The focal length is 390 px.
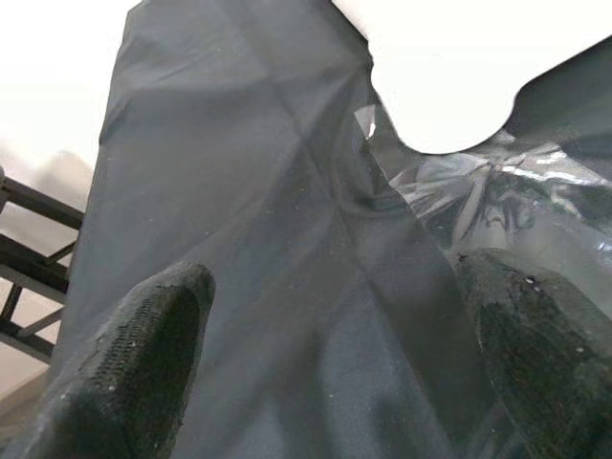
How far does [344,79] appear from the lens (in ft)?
0.81

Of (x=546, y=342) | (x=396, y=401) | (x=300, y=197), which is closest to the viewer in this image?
(x=546, y=342)

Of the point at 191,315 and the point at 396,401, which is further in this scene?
the point at 396,401

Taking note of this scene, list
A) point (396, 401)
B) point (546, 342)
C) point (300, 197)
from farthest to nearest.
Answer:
point (300, 197)
point (396, 401)
point (546, 342)

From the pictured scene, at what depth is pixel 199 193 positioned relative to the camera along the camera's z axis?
254 millimetres

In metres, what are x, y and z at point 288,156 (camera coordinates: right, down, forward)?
(-0.013, -0.045, 0.233)

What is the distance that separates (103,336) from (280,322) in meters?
0.13

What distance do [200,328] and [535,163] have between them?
0.484ft

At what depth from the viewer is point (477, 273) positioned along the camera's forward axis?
0.09m

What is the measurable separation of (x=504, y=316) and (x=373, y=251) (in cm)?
10.9

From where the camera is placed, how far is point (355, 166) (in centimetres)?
21.0

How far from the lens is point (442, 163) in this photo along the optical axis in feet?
0.59

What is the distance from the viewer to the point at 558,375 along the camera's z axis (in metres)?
0.07

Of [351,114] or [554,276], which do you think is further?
[351,114]

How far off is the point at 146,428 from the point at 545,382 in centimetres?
7.0

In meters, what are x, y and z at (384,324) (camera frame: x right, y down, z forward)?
(0.033, 0.041, 0.170)

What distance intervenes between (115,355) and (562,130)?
0.605 ft

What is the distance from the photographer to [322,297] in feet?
0.61

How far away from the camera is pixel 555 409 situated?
6.9cm

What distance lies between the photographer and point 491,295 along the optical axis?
0.08m

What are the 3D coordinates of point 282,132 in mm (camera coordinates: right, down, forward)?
(-17, -63, 247)

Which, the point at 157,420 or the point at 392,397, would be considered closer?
the point at 157,420

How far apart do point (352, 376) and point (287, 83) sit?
0.647 ft
